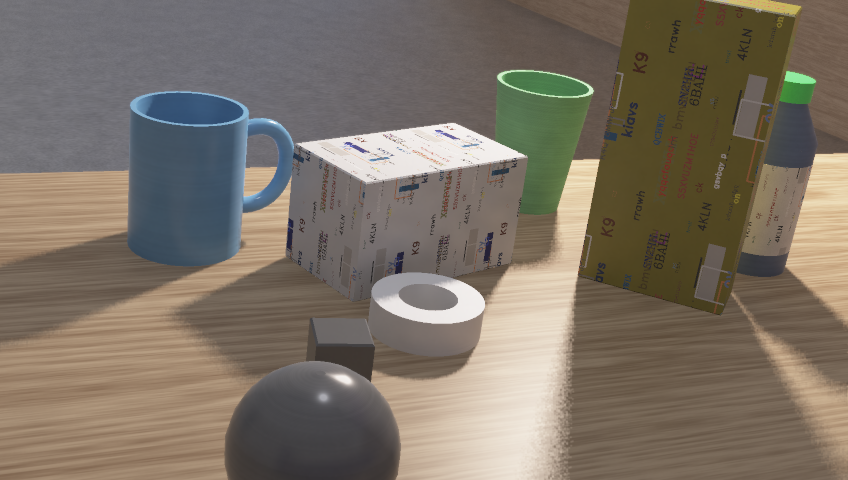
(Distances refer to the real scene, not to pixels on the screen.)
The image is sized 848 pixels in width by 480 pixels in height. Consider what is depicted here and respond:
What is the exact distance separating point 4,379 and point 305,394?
0.180m

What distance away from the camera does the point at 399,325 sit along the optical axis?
1.882ft

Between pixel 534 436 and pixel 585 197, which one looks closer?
pixel 534 436

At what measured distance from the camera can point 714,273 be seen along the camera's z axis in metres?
0.659

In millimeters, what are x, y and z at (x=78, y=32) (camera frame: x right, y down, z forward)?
(-1103, -663, 3595)

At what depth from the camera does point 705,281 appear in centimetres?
66.2

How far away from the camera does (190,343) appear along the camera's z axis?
55.9cm

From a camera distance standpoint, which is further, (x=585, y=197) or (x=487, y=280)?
(x=585, y=197)

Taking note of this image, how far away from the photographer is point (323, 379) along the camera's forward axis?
0.411 meters

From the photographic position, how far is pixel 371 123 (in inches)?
121.03

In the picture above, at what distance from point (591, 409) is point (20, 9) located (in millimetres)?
3642

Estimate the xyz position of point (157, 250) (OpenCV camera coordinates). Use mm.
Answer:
(-151, 6, 636)

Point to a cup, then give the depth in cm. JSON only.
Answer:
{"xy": [541, 130], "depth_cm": 75.2}

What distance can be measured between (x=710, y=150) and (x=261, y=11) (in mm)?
3738

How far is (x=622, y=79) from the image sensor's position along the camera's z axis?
644mm

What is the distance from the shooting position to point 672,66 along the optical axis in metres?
0.630

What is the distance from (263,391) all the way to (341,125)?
264.3cm

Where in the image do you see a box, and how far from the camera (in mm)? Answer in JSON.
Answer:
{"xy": [686, 146], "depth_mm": 641}

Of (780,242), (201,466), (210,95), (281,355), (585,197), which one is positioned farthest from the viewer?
(585,197)
